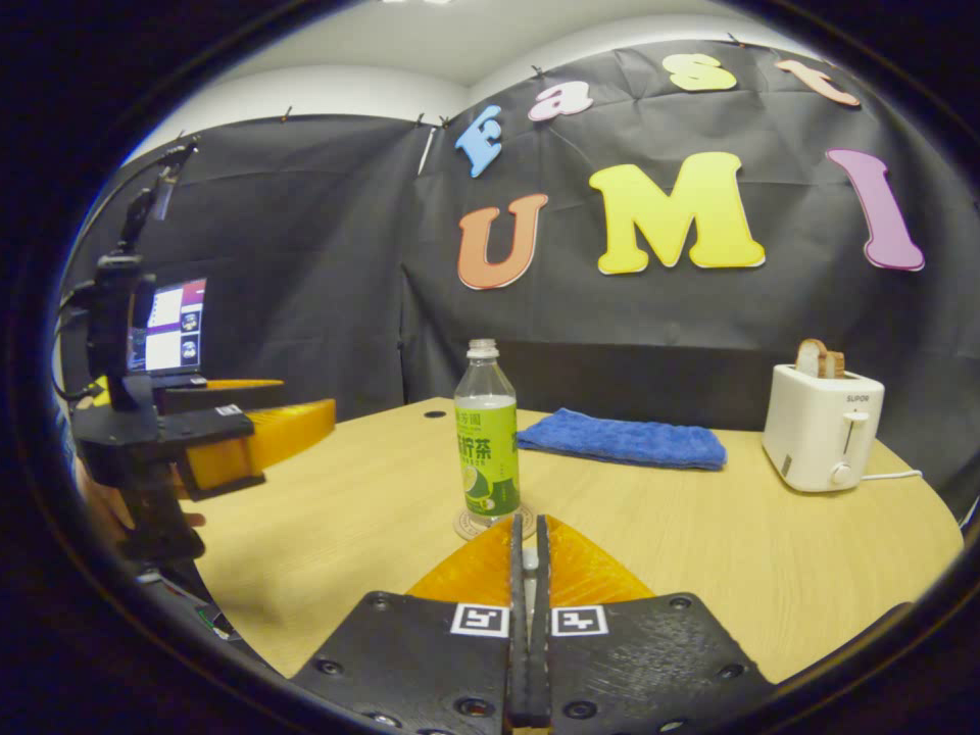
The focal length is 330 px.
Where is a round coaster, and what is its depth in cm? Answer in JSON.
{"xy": [467, 527], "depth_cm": 31.0}
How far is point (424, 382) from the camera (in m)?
1.029
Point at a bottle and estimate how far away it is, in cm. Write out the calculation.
Location: (485, 391)
Endpoints: (457, 434), (516, 429)
Span in pixels = √((516 - 457)² + (434 - 429)²) = 59 px
Physical span ≈ 5.4 cm
Depth = focal length · physical span / span in pixels = 330 · 5.4 / 59 = 30.2 cm
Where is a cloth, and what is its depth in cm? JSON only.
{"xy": [630, 442], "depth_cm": 51.3}
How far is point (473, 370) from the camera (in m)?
0.289
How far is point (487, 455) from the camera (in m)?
0.283
